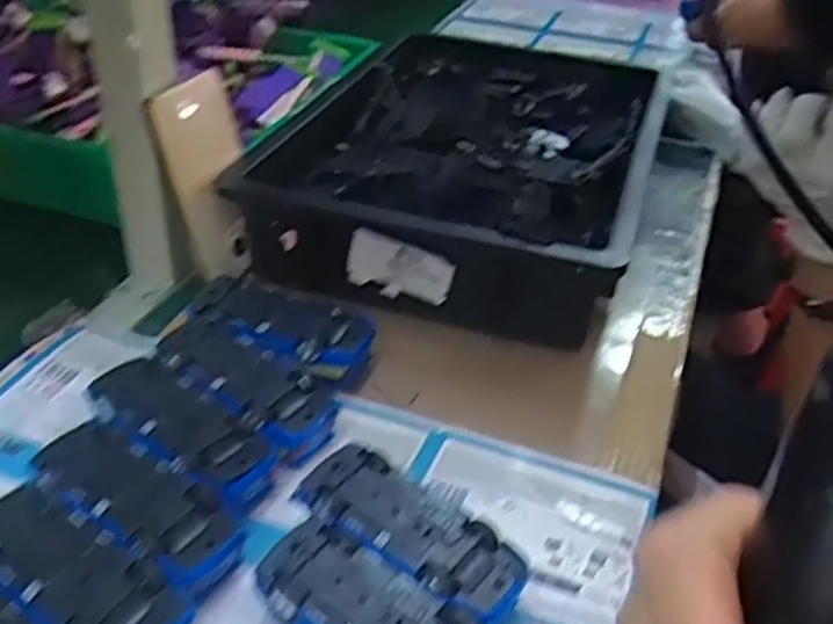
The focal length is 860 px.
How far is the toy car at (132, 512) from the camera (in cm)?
47.4
